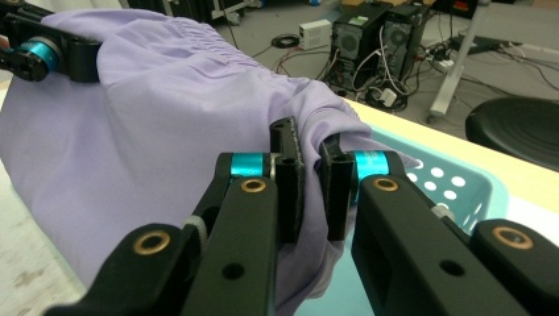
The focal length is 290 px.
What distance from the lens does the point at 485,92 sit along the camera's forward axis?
1.48 m

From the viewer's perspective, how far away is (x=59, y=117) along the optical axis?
162 millimetres

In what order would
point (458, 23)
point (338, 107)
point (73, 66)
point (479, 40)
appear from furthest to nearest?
point (458, 23) > point (479, 40) > point (73, 66) > point (338, 107)

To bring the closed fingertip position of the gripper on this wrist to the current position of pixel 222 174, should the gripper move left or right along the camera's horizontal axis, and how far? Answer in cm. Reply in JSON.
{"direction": "left", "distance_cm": 2.5}

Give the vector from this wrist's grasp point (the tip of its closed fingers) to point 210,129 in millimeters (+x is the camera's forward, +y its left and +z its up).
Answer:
(8, 38, 18)

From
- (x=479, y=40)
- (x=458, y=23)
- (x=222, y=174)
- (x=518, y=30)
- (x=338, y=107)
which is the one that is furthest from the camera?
(x=458, y=23)

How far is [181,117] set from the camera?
125 millimetres

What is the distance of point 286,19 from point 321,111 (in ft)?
8.11

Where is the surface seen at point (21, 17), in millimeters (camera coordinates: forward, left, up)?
(144, 129, 70)

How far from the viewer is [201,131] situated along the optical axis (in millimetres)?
122

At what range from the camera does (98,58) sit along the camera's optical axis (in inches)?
5.62

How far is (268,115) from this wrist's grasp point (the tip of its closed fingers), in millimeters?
27

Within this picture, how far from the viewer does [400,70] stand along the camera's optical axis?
1.52 meters

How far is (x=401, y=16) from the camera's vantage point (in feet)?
4.57

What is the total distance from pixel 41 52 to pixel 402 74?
1658 mm

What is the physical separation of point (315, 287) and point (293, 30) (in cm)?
227.9

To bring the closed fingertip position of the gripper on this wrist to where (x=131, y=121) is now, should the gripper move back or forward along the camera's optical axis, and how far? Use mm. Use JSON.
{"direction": "forward", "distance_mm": 21}

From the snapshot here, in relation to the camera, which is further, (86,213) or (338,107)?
(86,213)

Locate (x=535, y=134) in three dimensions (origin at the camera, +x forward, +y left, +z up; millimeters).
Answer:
(649, -586, 52)

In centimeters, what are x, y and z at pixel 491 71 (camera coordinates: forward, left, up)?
(161.0, -120.1, 48.8)

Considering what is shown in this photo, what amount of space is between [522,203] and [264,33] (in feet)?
7.05

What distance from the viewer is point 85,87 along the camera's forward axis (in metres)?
0.16

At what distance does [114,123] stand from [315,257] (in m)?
0.11

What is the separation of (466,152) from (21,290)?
0.47m

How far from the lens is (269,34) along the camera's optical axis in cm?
212.1

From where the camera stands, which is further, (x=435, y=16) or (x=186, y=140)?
(x=435, y=16)
